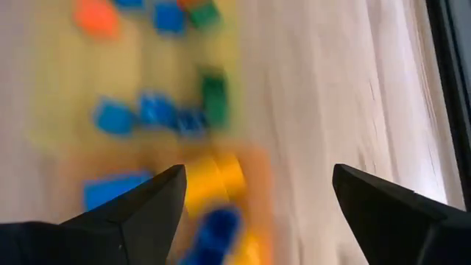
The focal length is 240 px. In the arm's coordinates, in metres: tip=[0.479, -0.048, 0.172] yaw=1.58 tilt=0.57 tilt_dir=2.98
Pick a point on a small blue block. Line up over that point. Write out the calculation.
Small blue block: at (169, 15)
Where the gripper would land: (238, 177)
Offset right in the picture ≈ -0.080 m
Offset up in the picture ≈ 0.191 m
Picture right, in the arm's axes = (cos(yaw), sin(yaw)) = (cos(1.58), sin(1.58)) = (-0.009, 1.000)
Picture up, in the arm's axes = (-sin(yaw), cos(yaw)) = (-1.000, -0.009)
Move = offset right × picture right + offset up × picture up = -0.080 × (-0.009, 1.000) + 0.191 × (-1.000, -0.009) = (-0.190, -0.082) m
Target = tip + move = (0.479, -0.048) + (-0.190, -0.082) = (0.289, -0.130) m
Distance to move = √((-0.190)² + (-0.082)²) = 0.207 m
Lined up already (within 0.02 m)? 0.207 ≥ 0.02, so no
